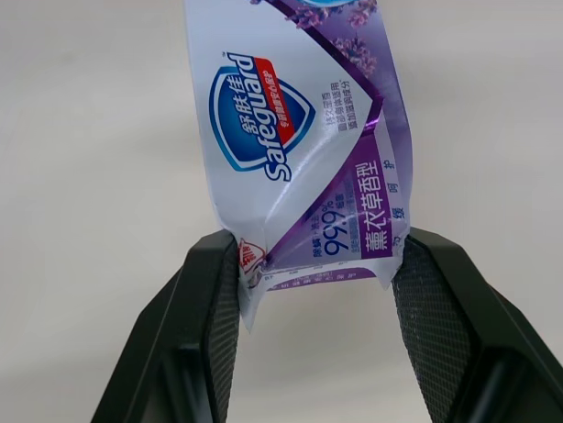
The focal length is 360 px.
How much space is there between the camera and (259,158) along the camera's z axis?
3.73 inches

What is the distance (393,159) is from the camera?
9.1 centimetres

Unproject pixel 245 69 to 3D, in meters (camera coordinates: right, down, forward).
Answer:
(-0.010, -0.040, 0.099)

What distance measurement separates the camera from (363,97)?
0.315 ft

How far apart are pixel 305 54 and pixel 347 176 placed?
0.04 m

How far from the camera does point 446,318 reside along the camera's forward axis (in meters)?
0.07

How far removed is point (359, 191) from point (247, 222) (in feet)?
0.10

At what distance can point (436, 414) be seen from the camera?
0.242 ft

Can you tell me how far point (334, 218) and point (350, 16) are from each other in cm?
6.0

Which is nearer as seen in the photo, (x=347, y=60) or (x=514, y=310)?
(x=514, y=310)

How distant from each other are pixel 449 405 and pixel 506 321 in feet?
0.07

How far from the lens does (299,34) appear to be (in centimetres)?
10.1

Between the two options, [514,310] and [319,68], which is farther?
[319,68]

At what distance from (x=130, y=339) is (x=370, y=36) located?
0.10 m

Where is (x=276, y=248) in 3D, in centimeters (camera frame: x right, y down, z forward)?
(-0.1, 0.9, 8.9)

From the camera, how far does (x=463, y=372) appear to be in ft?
0.21

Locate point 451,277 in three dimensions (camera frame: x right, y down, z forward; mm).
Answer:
(33, 13, 69)

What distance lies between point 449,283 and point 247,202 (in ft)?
0.17

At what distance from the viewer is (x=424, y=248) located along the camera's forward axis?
80 millimetres

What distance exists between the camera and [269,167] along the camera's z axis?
0.308ft

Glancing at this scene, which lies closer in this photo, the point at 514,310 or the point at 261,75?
the point at 514,310
